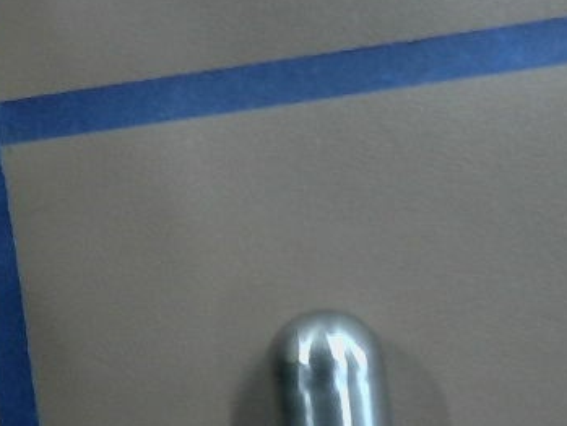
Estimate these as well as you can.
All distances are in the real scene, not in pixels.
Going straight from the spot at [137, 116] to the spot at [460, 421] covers 9.8 centimeters.
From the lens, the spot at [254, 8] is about 17.0 centimeters away.
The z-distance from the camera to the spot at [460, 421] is 16.0 centimeters.
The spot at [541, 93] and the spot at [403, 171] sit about 3.4 centimeters from each other.
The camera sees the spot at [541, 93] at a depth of 15.9 centimeters.
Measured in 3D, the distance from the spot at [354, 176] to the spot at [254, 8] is 4.3 centimeters.
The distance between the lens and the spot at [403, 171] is 16.4 centimeters.
